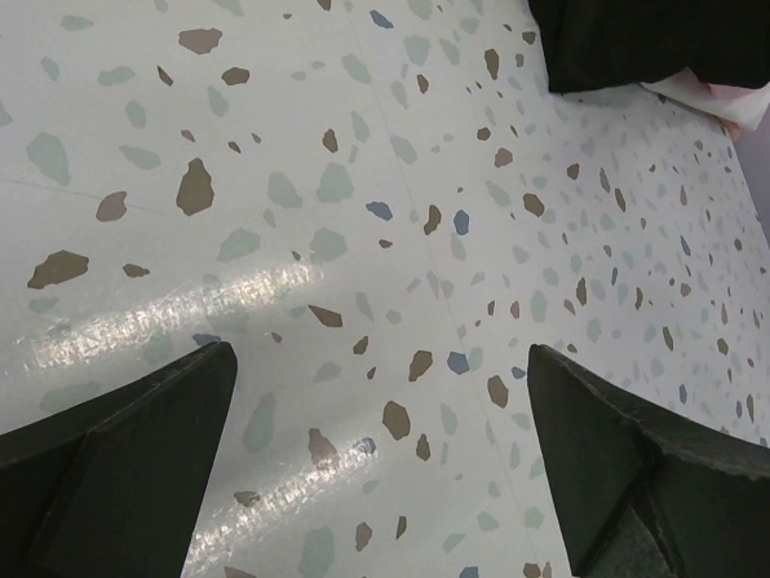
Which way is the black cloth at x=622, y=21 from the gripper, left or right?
right

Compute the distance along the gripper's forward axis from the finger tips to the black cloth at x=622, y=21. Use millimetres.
about 311 mm

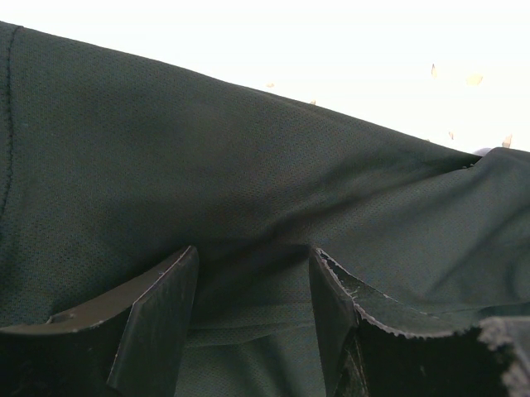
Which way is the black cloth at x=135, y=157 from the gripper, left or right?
left

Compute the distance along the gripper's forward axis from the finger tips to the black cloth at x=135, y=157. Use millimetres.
about 18 mm

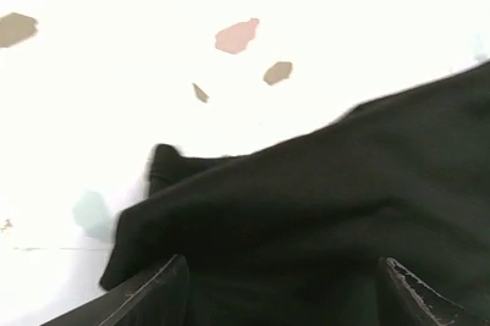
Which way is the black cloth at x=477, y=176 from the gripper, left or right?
right

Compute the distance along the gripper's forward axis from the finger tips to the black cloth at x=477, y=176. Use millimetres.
about 48 mm

